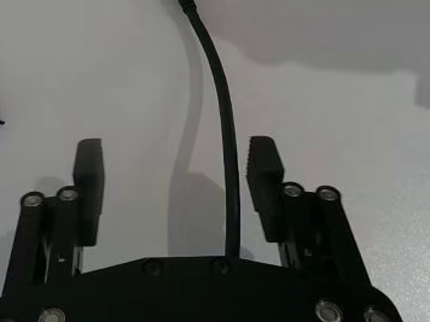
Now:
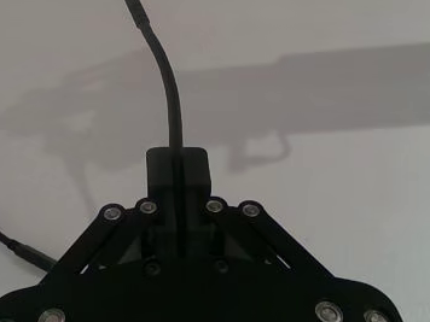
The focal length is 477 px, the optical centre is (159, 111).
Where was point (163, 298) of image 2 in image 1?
on the gripper
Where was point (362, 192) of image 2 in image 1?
[421, 110]
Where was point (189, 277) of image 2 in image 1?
on the gripper
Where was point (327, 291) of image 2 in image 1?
on the gripper
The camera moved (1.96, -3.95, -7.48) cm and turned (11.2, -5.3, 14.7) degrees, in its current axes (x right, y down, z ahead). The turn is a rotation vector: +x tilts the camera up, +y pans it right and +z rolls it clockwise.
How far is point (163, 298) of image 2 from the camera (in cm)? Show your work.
Match in image 1: it moves with the camera, so can't triangulate
Estimated depth ≈ 10.4 cm
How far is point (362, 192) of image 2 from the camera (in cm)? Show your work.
Match in image 1: (421, 110)
Lens distortion: small
With the camera's turn undone = (421, 110) rotated by (-11.2, 5.3, -14.7) degrees = (486, 129)
Disparity in x = 486 - 362 = 124 px
Pixels from centre = 486 - 159 = 327 px
Depth = (focal length × move right - pixels from centre × move ahead) / disparity = (477 × 1.96 - 327 × (-7.48)) / 124 = (934.92 - (-2445.96)) / 124 = 3380.88 / 124 = 27.3 cm
